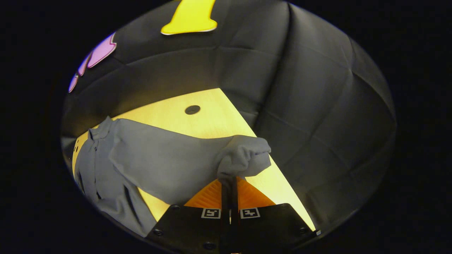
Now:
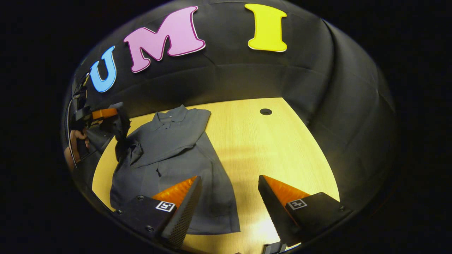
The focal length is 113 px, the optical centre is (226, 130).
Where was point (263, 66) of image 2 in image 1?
[184, 53]
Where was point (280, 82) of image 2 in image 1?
[211, 69]
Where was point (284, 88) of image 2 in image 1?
[220, 76]
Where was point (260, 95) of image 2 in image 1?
[190, 89]
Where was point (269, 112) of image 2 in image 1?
[197, 109]
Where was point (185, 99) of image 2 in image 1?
[111, 109]
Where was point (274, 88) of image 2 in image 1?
[207, 78]
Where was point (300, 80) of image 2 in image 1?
[239, 63]
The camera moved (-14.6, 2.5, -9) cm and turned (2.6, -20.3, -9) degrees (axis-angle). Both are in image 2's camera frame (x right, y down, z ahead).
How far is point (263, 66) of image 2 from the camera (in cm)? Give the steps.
Match in image 1: (184, 53)
Lens distortion: too large to triangulate
Depth ≈ 39.1 cm
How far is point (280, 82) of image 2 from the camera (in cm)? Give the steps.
Match in image 1: (211, 69)
Lens distortion: too large to triangulate
Depth ≈ 45.9 cm
